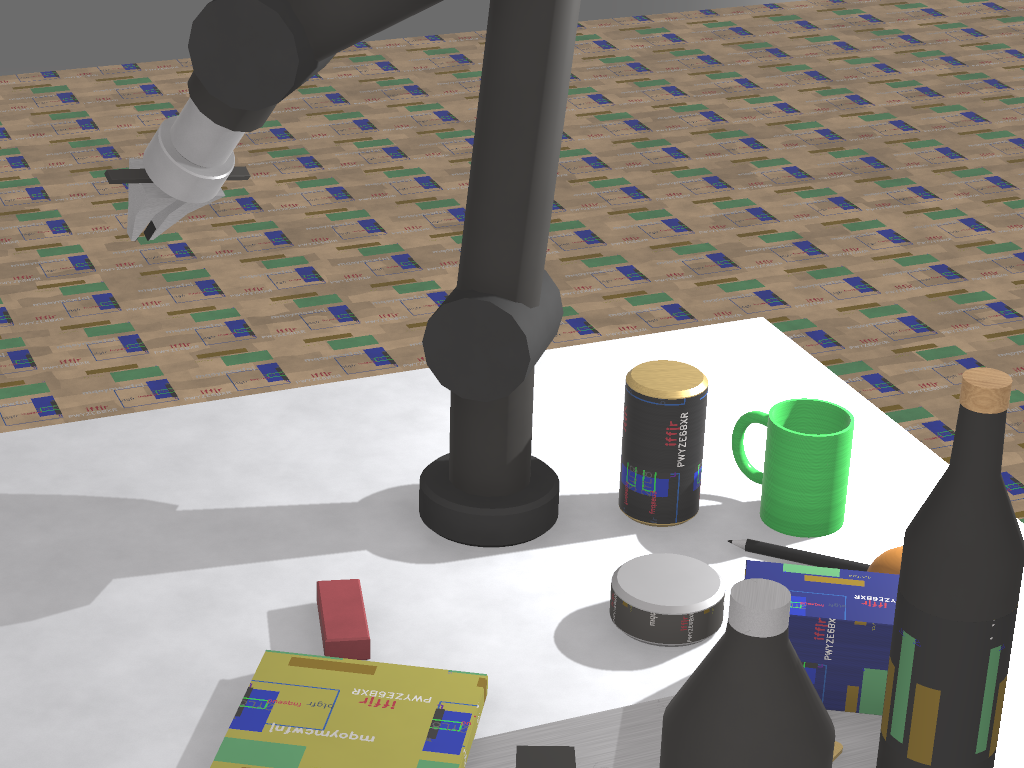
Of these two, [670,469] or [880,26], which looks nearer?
[670,469]

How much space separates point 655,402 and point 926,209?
340.6 cm

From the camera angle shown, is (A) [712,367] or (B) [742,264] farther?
(B) [742,264]

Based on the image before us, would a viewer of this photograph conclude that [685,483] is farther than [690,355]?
No

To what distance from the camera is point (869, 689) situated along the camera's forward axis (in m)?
1.544

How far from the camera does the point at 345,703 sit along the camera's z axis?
1.522 m

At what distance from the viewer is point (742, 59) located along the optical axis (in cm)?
600.5

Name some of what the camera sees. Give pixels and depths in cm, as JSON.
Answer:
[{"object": "bottle", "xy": [956, 599], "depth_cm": 137.7}, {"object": "pen", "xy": [798, 555], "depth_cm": 174.0}]

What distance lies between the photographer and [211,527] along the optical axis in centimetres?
176.8

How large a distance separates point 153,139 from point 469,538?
39.7 cm

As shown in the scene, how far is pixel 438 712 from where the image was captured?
1.516 m

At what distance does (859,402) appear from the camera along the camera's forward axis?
2.010m

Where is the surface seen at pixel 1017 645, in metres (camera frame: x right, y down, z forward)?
(0.375, 0.194, 1.641)

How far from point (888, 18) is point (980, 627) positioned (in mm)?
5226

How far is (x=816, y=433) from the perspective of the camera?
181.3 cm

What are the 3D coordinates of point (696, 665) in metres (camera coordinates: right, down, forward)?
(0.134, 0.204, 1.607)

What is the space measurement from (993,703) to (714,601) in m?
0.265

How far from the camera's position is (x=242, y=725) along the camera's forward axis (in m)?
1.495
